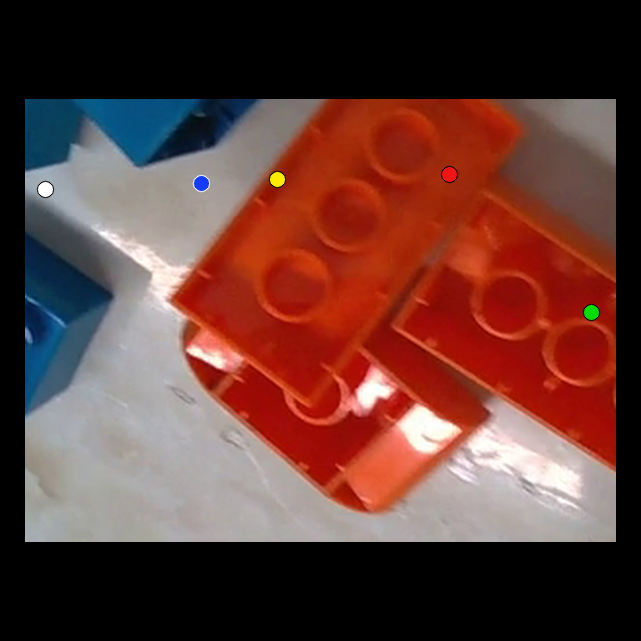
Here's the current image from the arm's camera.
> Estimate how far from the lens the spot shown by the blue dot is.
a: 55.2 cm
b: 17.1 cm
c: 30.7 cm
b
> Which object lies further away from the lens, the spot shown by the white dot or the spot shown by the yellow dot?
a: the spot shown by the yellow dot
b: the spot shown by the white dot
b
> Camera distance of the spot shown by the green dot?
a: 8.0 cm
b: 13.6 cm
b
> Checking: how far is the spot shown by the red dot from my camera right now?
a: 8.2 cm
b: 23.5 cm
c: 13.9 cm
c
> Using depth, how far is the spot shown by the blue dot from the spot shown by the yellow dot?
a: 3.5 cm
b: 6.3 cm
a
